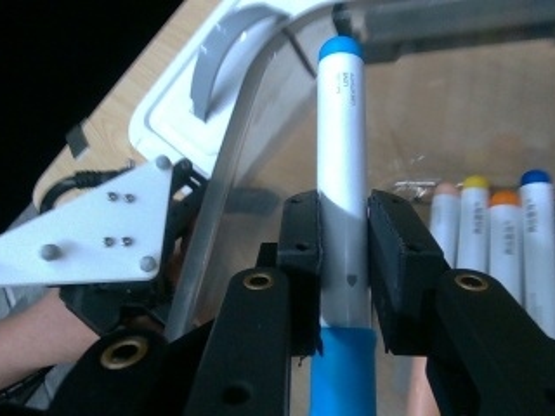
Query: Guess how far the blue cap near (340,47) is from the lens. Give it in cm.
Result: The camera is 12.4 cm from the blue cap near (340,47).
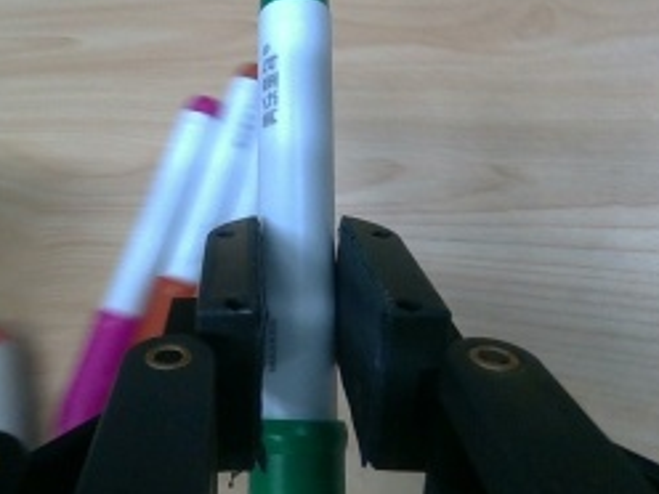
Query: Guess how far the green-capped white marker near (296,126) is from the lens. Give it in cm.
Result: The camera is 10.4 cm from the green-capped white marker near (296,126).
